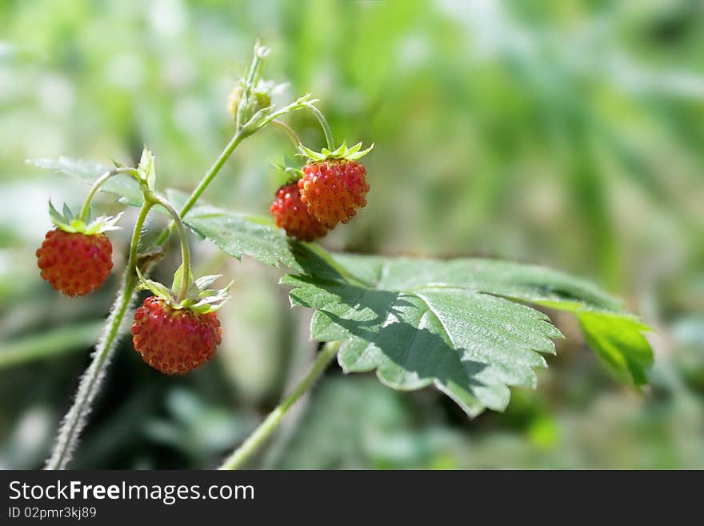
Q: If I'm looking through this camera, how far away is the green stem seen at (98, 359)?
A: 0.150 m.
Q: Measure how far the strawberry calyx seen at (194, 294) and the green stem seen at (98, 359) are from each other.
A: 0.015 m.
Q: Depth estimate for the strawberry calyx seen at (194, 294), please.
A: 0.150 m.
Q: Checking: how far is the wild strawberry seen at (178, 324) from my camera right now?
A: 0.146 m.
Q: what is distance of point (486, 328) to the camera
A: 0.152 m.
Q: Let me check the distance from point (510, 351) to the wild strawberry seen at (178, 324).
A: 0.042 m.
Q: Depth to point (395, 331), please.
A: 0.149 m.
